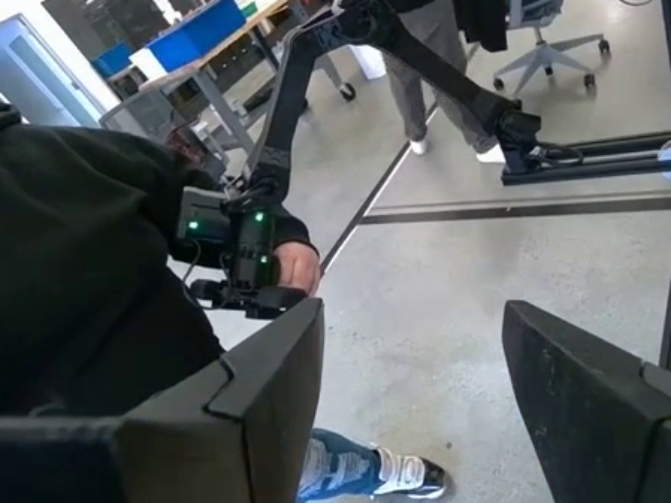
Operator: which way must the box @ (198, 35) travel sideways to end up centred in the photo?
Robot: right
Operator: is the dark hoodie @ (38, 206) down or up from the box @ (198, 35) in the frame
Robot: down
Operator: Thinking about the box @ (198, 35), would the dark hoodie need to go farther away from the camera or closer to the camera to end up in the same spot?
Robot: farther
